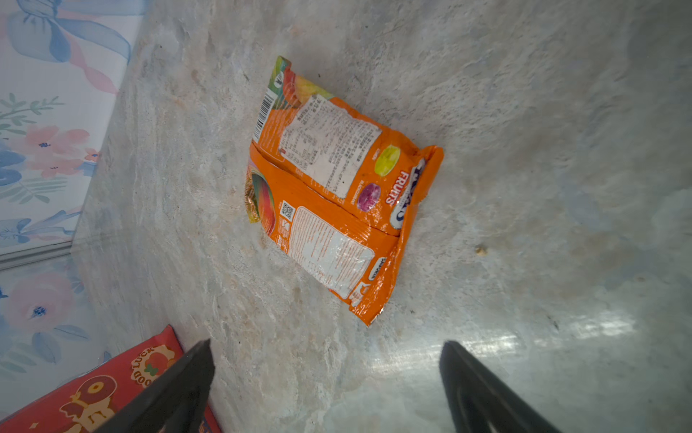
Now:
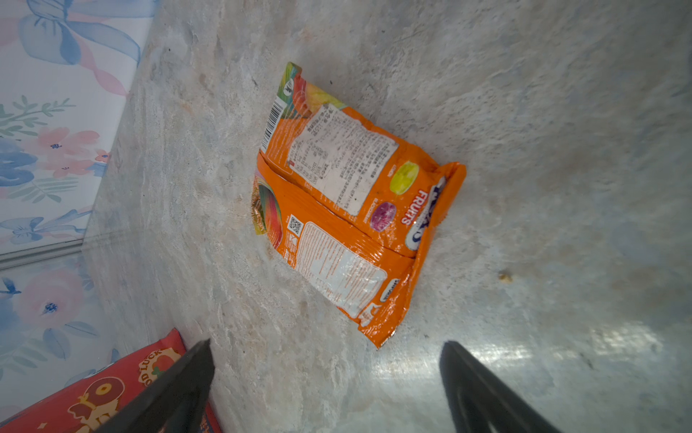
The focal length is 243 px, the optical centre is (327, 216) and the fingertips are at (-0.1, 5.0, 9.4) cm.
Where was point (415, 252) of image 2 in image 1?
[399, 230]
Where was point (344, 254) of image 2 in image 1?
[334, 235]
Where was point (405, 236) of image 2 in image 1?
[390, 215]
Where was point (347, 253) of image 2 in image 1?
[337, 235]
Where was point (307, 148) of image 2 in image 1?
[297, 136]
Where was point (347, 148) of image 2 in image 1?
[334, 134]
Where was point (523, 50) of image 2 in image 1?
[490, 42]
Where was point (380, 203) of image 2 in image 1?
[366, 185]
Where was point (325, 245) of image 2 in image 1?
[316, 228]
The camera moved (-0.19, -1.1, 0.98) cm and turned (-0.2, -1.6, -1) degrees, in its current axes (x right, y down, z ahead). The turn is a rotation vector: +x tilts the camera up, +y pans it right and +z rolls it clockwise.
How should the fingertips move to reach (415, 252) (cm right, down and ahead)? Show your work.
In image 1: (399, 230)
Lens distortion: small
With the camera's turn undone = (399, 230) rotated by (0.2, 1.6, 1) degrees = (406, 231)
Disparity in y = 231 - 252 = -21 px
Pixels from centre = 231 - 216 = 15 px
Depth = (focal length · move down - pixels from centre · move ahead) / disparity = (243 · (-1.1) - 15 · 0.98) / (-21) = (-267.3 - 14.7) / (-21) = -282 / (-21) = 13.4 cm
Right of the camera = (x - centre x) · depth / focal length = (415 - 327) · 13.4 / 243 = 4.9 cm
Down from the camera = (y - centre y) · depth / focal length = (252 - 216) · 13.4 / 243 = 2.0 cm
Offset = (right, down, depth) - fingertips = (4.9, 2.0, 13.4) - (-0.1, 5.0, 9.4) = (5.0, -3.0, 4.0) cm
Would the fingertips close on that exact spot? no
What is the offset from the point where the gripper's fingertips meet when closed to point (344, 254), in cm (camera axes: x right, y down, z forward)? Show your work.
In image 1: (334, 235)
Lens distortion: small, but non-square pixels can throw off triangulation
Depth by eye ≈ 15.8 cm
Right of the camera ≈ 1.1 cm
Down from the camera ≈ 2.3 cm
Offset = (right, down, depth) - fingertips = (1.1, 2.3, 15.8) - (-0.1, 5.0, 9.4) = (1.2, -2.7, 6.4) cm
Would the fingertips close on that exact spot? no
